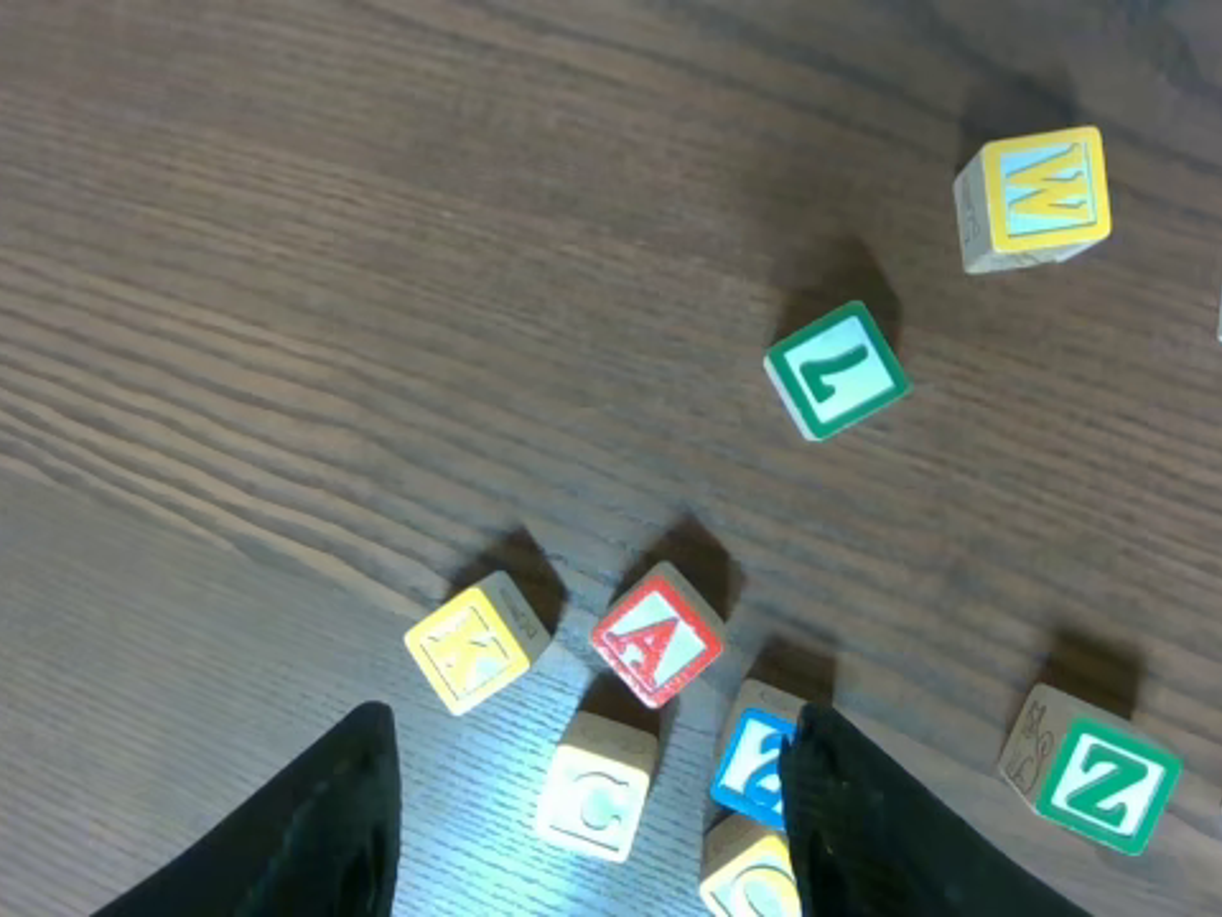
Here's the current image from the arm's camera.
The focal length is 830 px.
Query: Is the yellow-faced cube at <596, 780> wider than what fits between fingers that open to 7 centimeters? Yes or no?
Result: No.
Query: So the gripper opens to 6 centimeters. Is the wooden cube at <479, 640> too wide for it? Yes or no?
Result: No.
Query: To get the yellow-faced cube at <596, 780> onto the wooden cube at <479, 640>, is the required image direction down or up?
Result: Up.
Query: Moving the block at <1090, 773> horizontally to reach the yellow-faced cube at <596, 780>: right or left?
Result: Left.
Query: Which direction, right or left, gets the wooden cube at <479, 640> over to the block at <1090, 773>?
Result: Right.
